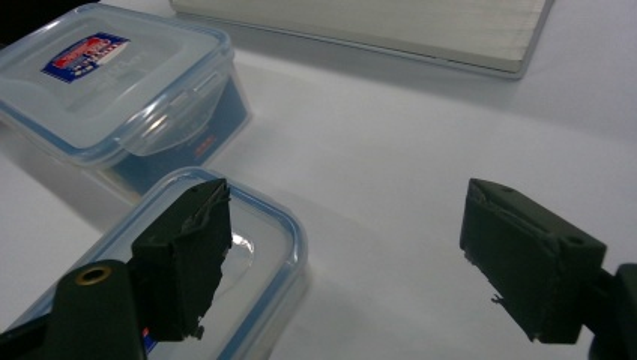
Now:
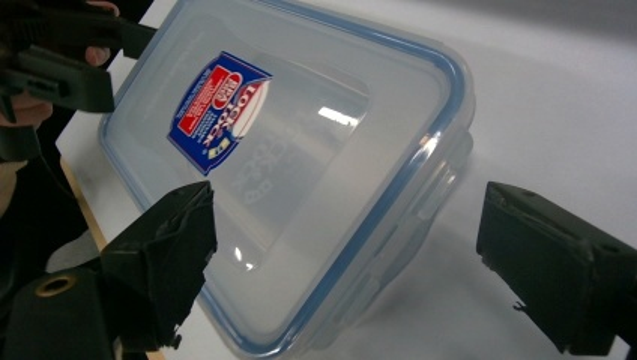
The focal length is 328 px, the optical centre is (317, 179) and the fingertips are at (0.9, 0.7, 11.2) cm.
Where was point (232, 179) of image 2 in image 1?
[90, 81]
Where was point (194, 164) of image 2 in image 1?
[62, 79]
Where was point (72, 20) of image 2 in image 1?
out of view
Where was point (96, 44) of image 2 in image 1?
out of view
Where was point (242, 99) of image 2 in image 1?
[107, 49]
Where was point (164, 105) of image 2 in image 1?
[42, 57]
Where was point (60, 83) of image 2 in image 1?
out of view
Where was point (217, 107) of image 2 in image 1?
[88, 54]
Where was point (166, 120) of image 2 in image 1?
[41, 63]
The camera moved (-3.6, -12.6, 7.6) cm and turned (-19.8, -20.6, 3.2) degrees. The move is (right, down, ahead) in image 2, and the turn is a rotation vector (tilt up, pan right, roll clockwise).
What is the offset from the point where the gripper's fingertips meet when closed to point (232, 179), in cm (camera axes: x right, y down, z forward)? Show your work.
In image 1: (90, 81)
Lens distortion: small
Without the rotation = (90, 81) rotated by (19.8, 20.6, -3.2) degrees = (206, -21)
Disparity in y = -21 - 179 = -200 px
Pixels from centre = -21 - 179 = -200 px
Depth = (focal length × move down - pixels from centre × move ahead) / disparity = (328 × (-12.6) - (-200) × 7.6) / (-200) = (-4132.8 - (-1520)) / (-200) = -2612.8 / (-200) = 13.1 cm
Right of the camera = (x - centre x) × depth / focal length = (232 - 317) × 13.1 / 328 = -3.4 cm
Down from the camera = (y - centre y) × depth / focal length = (179 - 179) × 13.1 / 328 = 0.0 cm
Offset = (right, down, depth) - fingertips = (-3.4, 0.0, 13.1) - (0.9, 0.7, 11.2) = (-4.3, -0.7, 1.9) cm
Between the fingers? no
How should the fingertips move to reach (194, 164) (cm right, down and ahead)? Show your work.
In image 1: (62, 79)
Lens distortion: small
Without the rotation = (62, 79) rotated by (19.8, 20.6, -3.2) degrees = (184, -18)
Disparity in y = -18 - 164 = -182 px
Pixels from centre = -18 - 179 = -197 px
Depth = (focal length × move down - pixels from centre × move ahead) / disparity = (328 × (-12.6) - (-197) × 7.6) / (-182) = (-4132.8 - (-1497.2)) / (-182) = -2635.6 / (-182) = 14.5 cm
Right of the camera = (x - centre x) × depth / focal length = (194 - 317) × 14.5 / 328 = -5.4 cm
Down from the camera = (y - centre y) × depth / focal length = (164 - 179) × 14.5 / 328 = -0.7 cm
Offset = (right, down, depth) - fingertips = (-5.4, -0.7, 14.5) - (0.9, 0.7, 11.2) = (-6.3, -1.4, 3.3) cm
Between the fingers? no
